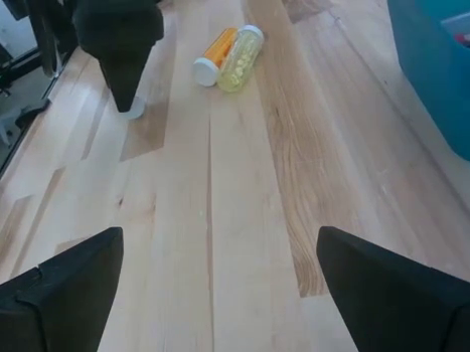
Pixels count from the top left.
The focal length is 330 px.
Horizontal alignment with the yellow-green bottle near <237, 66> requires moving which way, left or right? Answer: right
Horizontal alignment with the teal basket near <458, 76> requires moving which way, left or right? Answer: right
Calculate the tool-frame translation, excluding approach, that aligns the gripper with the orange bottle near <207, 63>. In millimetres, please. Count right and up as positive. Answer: 5, 53
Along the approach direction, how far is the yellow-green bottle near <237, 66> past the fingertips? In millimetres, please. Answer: 209
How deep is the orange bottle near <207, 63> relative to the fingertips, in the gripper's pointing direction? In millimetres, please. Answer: 214
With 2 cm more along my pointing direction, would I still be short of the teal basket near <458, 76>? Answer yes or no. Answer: Yes.
